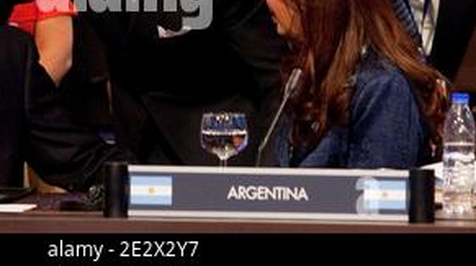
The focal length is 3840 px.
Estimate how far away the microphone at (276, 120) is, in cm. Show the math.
Opposite edges: (299, 68), (257, 166)
True span parallel to the image plane ≈ 22.1 cm
Apparent span = √((299 - 257)² + (166 - 68)²) = 107 px
Distance = focal length × true span / apparent span = 3840 × 22.1 / 107 = 793.1 cm
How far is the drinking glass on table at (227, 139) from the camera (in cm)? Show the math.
Opposite edges: (223, 112), (223, 166)
True span parallel to the image plane ≈ 11.5 cm
Apparent span = 166 - 112 = 54 px
Distance = focal length × true span / apparent span = 3840 × 11.5 / 54 = 817.8 cm
